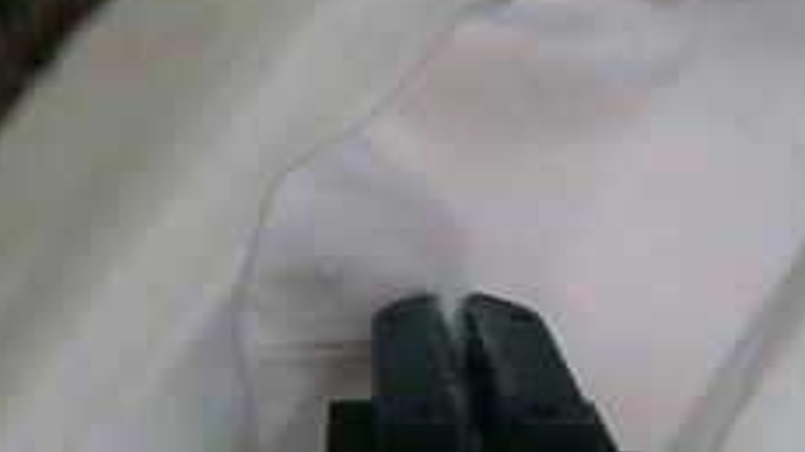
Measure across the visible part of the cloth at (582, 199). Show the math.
Physical span ≈ 8.4 cm
Edge pixels: (424, 75), (748, 331)
Span in the image = sqrt((748 - 424)^2 + (331 - 75)^2) = 413 px
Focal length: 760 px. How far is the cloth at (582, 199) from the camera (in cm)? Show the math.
Depth = focal length * physical span / span in the image = 760 * 8.4 / 413 = 15.5 cm
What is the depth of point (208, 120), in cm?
18.8
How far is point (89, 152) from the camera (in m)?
0.187
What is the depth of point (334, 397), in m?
0.126
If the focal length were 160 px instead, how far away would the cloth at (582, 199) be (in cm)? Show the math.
Depth = focal length * physical span / span in the image = 160 * 8.4 / 413 = 3.3 cm
